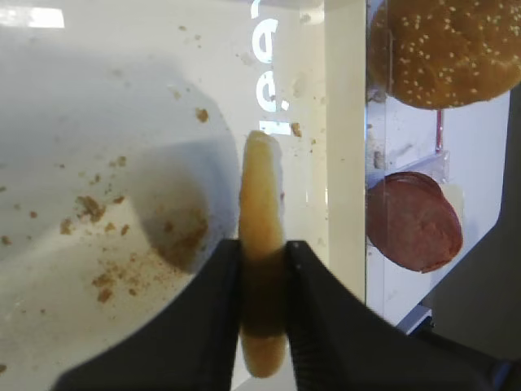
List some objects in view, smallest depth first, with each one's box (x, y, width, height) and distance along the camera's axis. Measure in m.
1. sesame seed bun: [239, 131, 47, 247], 0.108 m
2. white tray: [0, 0, 366, 391], 0.162 m
3. sesame seed bun: [368, 0, 153, 109], 0.238 m
4. sliced salami: [367, 173, 95, 100], 0.270 m
5. white tray: [366, 93, 144, 232], 0.349 m
6. clear plastic container: [366, 0, 84, 317], 0.353 m

